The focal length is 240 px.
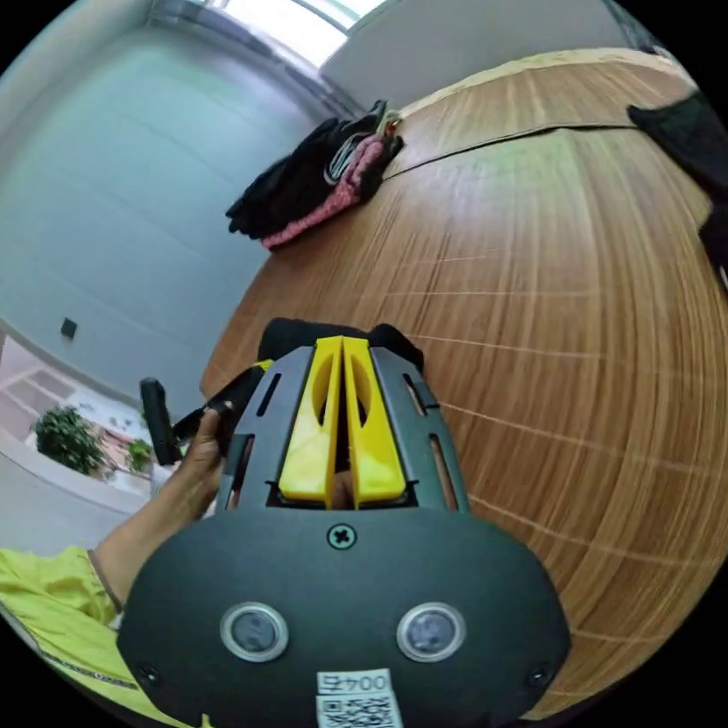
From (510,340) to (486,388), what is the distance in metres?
0.050

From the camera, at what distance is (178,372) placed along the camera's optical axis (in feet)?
3.807

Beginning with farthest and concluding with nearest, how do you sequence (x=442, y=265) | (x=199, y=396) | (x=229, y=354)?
(x=199, y=396)
(x=229, y=354)
(x=442, y=265)

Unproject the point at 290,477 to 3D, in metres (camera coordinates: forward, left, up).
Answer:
(0.063, 0.020, -0.032)

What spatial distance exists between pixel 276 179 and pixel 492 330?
66.5cm

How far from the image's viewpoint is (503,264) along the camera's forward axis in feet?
0.754

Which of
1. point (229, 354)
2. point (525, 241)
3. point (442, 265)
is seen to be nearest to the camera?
point (525, 241)

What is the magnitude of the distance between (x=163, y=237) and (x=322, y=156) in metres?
1.160

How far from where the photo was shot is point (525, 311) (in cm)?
19.9

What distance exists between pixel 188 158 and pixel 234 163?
308 mm

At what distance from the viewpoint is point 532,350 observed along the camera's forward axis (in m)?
0.183

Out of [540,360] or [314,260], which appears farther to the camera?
[314,260]

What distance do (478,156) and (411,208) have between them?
16.9 cm

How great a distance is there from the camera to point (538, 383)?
0.562ft

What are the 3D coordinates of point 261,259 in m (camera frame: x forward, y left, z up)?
(1.373, 0.647, 0.659)

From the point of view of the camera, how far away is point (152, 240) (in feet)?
3.012

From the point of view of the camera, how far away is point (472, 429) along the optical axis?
19.4 cm

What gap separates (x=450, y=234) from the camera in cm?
29.7

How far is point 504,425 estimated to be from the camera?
0.178 m

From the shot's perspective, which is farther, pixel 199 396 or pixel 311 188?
pixel 199 396

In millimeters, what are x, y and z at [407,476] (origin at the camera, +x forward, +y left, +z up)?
(65, -13, -32)

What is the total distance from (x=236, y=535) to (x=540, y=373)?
219mm
